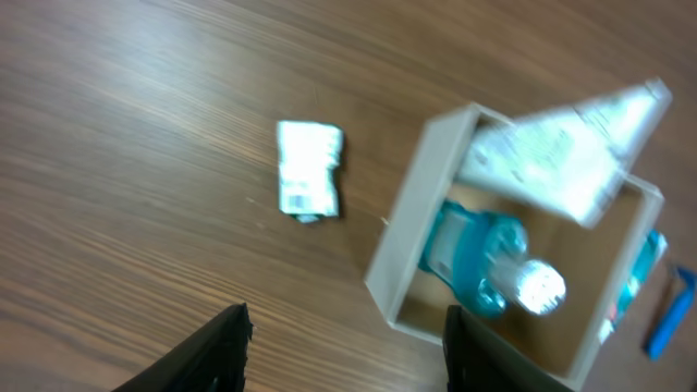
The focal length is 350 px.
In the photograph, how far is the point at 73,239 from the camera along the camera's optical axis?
1.122 feet

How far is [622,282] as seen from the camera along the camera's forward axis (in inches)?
11.98

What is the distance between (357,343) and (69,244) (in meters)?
0.308

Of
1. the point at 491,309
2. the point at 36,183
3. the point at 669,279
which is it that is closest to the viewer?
the point at 491,309

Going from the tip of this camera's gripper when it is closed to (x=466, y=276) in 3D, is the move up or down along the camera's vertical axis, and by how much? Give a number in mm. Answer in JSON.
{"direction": "down", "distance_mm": 23}

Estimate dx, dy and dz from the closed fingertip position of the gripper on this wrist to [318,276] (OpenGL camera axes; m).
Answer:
(-0.031, -0.050, -0.278)

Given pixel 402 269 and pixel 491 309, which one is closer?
pixel 491 309

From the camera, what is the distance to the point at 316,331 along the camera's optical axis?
37.8 cm

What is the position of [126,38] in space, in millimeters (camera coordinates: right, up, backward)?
(-212, 151, -333)

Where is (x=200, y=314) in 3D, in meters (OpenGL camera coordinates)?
(-0.153, -0.121, -0.362)

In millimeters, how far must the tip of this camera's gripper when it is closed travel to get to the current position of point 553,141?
178

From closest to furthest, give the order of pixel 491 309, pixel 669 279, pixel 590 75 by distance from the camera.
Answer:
pixel 491 309 < pixel 590 75 < pixel 669 279

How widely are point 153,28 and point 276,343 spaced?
1.106 ft

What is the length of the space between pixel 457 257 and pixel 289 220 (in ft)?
0.577

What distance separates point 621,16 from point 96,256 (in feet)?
1.997

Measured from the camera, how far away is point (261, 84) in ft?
1.150

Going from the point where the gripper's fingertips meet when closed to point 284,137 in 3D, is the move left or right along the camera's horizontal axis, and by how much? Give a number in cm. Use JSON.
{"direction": "left", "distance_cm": 5.9}

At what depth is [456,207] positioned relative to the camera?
307mm

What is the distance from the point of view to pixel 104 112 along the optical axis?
13.22 inches

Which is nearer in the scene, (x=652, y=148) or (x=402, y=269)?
(x=402, y=269)

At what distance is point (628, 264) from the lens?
0.997 ft

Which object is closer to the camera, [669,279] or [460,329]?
[460,329]

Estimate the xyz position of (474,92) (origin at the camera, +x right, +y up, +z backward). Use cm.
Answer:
(13.3, 11.2, -37.5)

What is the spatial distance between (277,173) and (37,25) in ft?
0.840

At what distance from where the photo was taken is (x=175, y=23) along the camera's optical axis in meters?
0.337

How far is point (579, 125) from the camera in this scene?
0.637 feet

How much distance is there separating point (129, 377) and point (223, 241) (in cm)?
17.2
